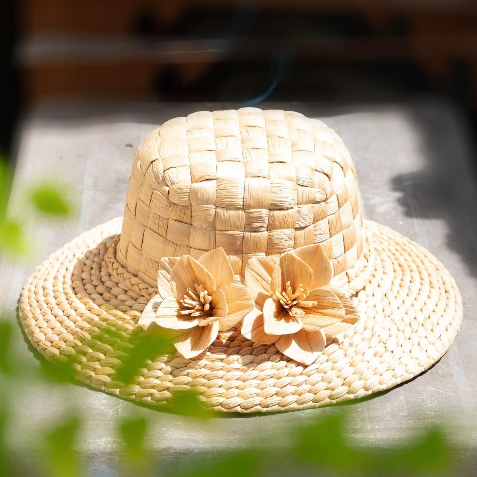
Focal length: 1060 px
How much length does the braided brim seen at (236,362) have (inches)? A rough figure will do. 14 inches
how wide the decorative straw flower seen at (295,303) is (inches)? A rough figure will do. 3 inches
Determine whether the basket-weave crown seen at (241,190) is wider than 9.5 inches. no
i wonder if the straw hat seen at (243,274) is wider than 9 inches yes
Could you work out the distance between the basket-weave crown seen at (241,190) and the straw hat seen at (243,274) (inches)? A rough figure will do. 3 inches
